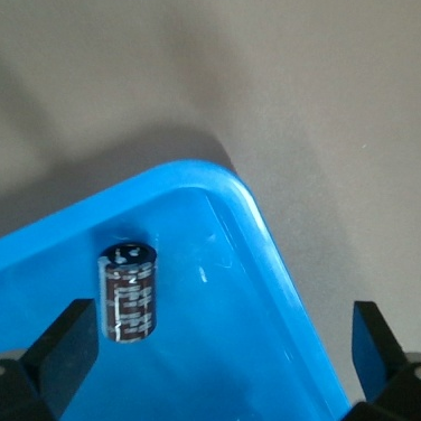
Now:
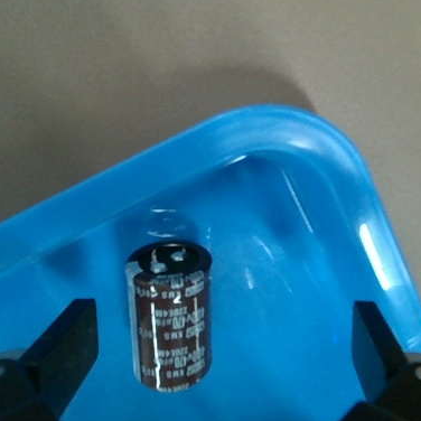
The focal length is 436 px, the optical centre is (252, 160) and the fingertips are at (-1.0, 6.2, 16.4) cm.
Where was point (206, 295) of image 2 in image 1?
[152, 278]
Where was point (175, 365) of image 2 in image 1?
[130, 324]
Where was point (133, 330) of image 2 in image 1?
[103, 302]
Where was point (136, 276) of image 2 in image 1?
[106, 266]
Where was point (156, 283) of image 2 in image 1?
[118, 270]
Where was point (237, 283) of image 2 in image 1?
[176, 271]
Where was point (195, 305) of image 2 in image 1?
[144, 284]
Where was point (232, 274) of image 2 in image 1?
[172, 265]
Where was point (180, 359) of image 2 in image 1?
[135, 321]
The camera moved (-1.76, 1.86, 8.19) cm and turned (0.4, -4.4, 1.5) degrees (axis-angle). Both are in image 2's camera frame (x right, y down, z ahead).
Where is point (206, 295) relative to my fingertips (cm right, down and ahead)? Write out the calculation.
In image 1: (152, 278)
Lens distortion: small
With the camera's turn undone = (152, 278) rotated by (-0.4, 4.4, -1.5) degrees = (190, 282)
Shift in x = 190 − 206 = -16 px
Pixels from centre = 190 − 252 = -62 px
Depth = (focal length × move right − pixels from centre × move ahead) / shift = (436 × (-1.76) − (-62) × 8.19) / (-16) = (-767.36 − (-507.78)) / (-16) = -259.58 / (-16) = 16.2 cm
Right of the camera = (x − centre x) × depth / focal length = (206 − 252) × 16.2 / 436 = -1.7 cm
Down from the camera = (y − centre y) × depth / focal length = (295 − 160) × 16.2 / 436 = 5.0 cm
Offset = (right, down, depth) − fingertips = (-1.7, 5.0, 16.2) − (-1.0, 6.2, 16.4) = (-0.7, -1.2, -0.2) cm
Between the fingers? maybe
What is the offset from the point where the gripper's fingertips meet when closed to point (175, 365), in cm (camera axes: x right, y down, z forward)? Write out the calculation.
In image 1: (130, 324)
Lens distortion: small
With the camera's turn undone = (130, 324) rotated by (-0.4, 4.4, -1.5) degrees = (169, 327)
Shift in y = 327 − 365 = -38 px
Pixels from centre = 327 − 160 = 167 px
Depth = (focal length × move down − pixels from centre × move ahead) / shift = (436 × 1.86 − 167 × 8.19) / (-38) = (810.96 − 1367.73) / (-38) = -556.77 / (-38) = 14.7 cm
Right of the camera = (x − centre x) × depth / focal length = (175 − 252) × 14.7 / 436 = -2.6 cm
Down from the camera = (y − centre y) × depth / focal length = (365 − 160) × 14.7 / 436 = 6.9 cm
Offset = (right, down, depth) − fingertips = (-2.6, 6.9, 14.7) − (-1.0, 6.2, 16.4) = (-1.6, 0.7, -1.7) cm
Between the fingers? yes
